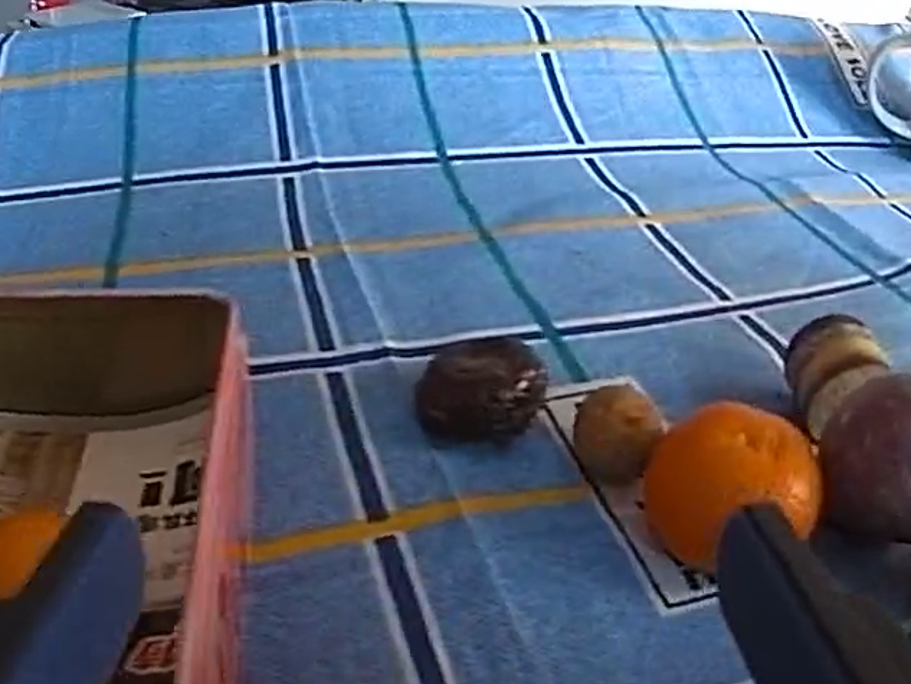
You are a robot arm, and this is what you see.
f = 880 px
Question: Determine whether the dark wrinkled fruit at column 478, row 390 is wider than 80 millimetres.
A. Yes
B. No
Answer: B.

Question: Depth of the dark wrinkled fruit at column 478, row 390 from the viewer?
A. 243 millimetres
B. 504 millimetres
Answer: A.

